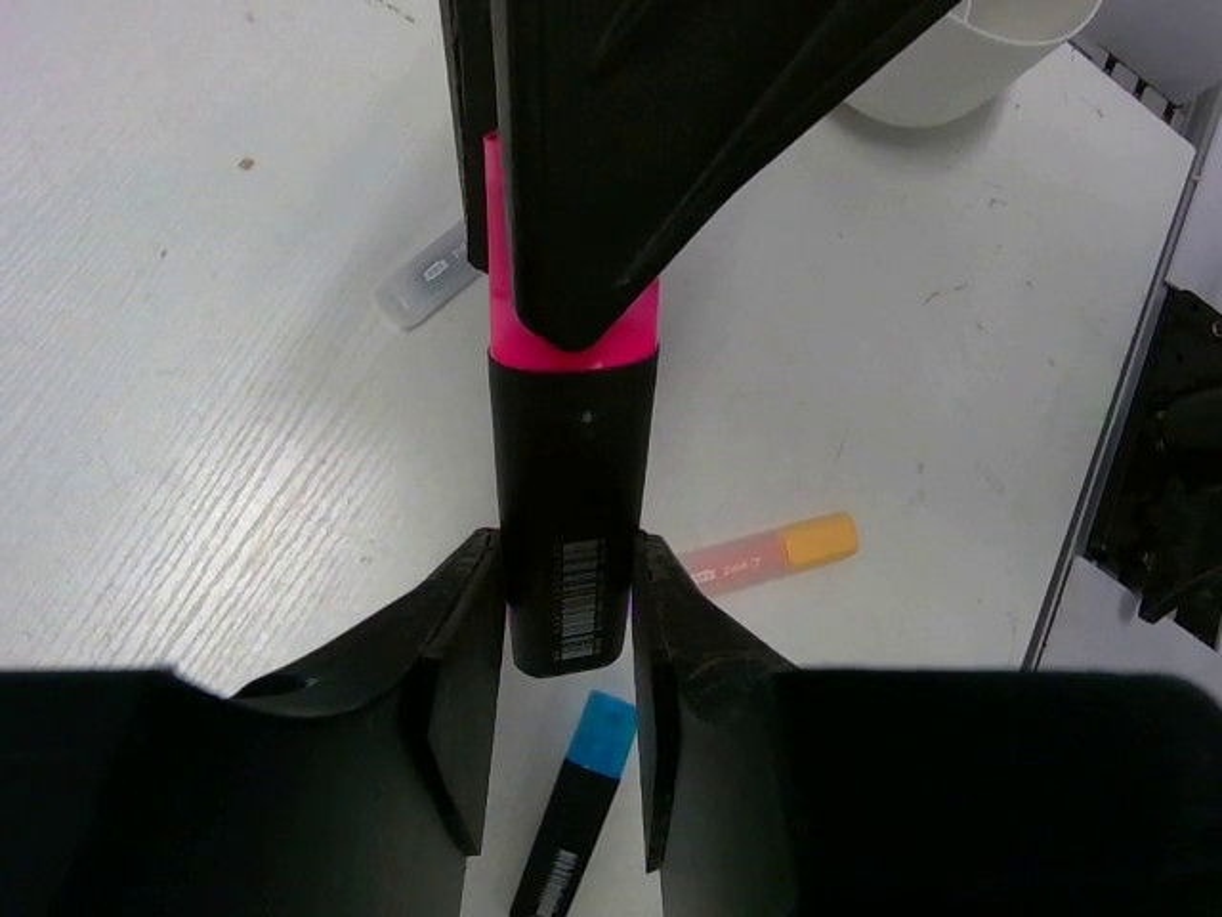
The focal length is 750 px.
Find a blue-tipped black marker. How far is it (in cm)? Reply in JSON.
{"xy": [600, 746], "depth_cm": 33.3}
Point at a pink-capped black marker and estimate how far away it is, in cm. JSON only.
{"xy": [569, 411], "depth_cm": 12.0}
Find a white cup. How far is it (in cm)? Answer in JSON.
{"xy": [990, 39], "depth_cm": 35.4}
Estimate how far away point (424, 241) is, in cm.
35.8
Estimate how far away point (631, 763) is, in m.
0.349
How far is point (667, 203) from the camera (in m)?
0.097
